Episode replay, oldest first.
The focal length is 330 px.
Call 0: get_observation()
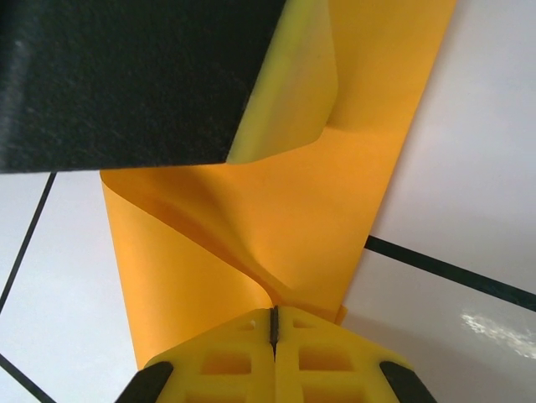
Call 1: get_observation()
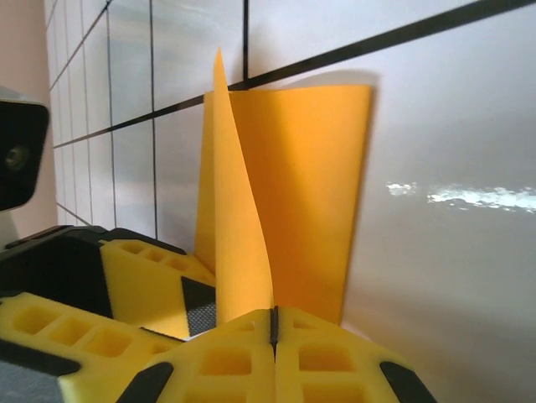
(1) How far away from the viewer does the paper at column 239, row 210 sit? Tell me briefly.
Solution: The paper at column 239, row 210 sits about 11.6 cm away.
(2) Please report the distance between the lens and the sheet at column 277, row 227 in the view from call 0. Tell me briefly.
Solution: 10.5 cm.
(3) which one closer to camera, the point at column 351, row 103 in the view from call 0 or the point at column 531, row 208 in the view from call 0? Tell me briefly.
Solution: It's the point at column 531, row 208 in the view from call 0.
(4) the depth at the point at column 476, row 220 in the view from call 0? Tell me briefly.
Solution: 8.7 cm from the camera.
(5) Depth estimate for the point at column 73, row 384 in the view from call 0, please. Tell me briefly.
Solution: Approximately 12.4 cm.
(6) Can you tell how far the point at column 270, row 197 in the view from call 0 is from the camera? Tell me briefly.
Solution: Somewhere near 10.6 cm.
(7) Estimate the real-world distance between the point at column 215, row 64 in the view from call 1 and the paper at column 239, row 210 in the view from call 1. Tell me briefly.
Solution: Roughly 6.0 cm in a straight line.
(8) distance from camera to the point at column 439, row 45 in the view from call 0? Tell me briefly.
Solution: 9.7 cm or so.
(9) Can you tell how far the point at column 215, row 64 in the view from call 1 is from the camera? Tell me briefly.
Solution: I'd estimate 13.1 cm.
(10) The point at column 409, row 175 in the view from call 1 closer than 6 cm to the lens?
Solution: No
